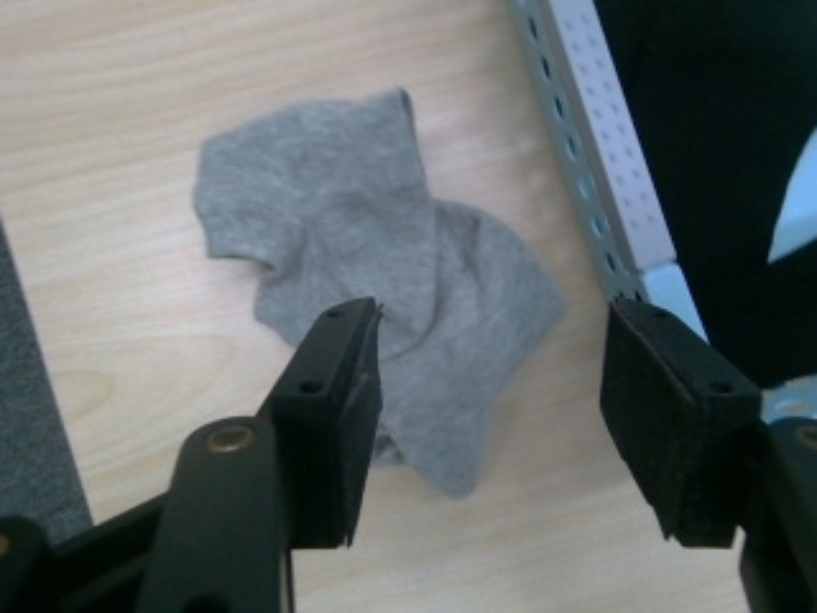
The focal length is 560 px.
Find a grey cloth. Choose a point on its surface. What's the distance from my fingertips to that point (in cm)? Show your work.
Where the fingertips would meet: pixel (486, 343), depth ~ 11.4 cm
Grey cloth: pixel (317, 205), depth ~ 19.8 cm
Forward = object depth - fingertip depth = 19.8 - 11.4 = 8.4 cm
Right of the fingertips ~ -5.3 cm
Down from the fingertips ~ -4.4 cm
Straight-line distance = sqrt(forward**2 + right**2 + down**2) = sqrt(8.4**2 + (-5.3)**2 + (-4.4)**2) = 10.9 cm
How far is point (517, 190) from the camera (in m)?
0.22
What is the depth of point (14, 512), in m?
0.88
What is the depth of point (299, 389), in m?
0.08
